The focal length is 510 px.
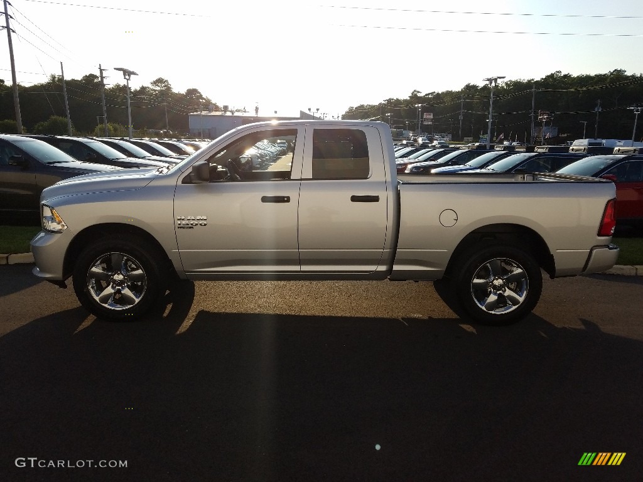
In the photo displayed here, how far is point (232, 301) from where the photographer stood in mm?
6234

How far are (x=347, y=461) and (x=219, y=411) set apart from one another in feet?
3.49

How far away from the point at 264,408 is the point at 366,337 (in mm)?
1659

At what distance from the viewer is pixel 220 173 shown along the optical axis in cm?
525

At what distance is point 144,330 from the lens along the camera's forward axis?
17.1 ft

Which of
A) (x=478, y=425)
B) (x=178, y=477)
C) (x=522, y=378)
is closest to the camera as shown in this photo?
(x=178, y=477)

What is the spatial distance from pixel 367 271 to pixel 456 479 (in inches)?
105

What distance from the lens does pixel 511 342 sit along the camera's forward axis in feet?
16.5

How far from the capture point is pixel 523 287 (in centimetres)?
536

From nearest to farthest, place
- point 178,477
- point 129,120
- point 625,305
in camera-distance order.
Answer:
point 178,477, point 625,305, point 129,120

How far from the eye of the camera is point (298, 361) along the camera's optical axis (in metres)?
4.50

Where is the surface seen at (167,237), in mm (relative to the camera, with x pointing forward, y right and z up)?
(5227, -1581, 36)

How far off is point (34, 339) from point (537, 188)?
17.1 ft

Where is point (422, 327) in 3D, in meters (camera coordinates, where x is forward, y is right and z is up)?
(5.40, 1.08, -0.93)

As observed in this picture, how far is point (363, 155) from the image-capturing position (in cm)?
530

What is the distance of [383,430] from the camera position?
11.2ft

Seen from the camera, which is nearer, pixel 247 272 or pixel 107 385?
pixel 107 385

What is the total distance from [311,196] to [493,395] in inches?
98.5

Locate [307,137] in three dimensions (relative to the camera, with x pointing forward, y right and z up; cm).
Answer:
(530, -15, 108)

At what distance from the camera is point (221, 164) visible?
18.4ft

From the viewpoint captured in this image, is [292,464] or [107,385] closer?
[292,464]

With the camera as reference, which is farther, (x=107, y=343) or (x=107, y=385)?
(x=107, y=343)

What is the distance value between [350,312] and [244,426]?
102 inches
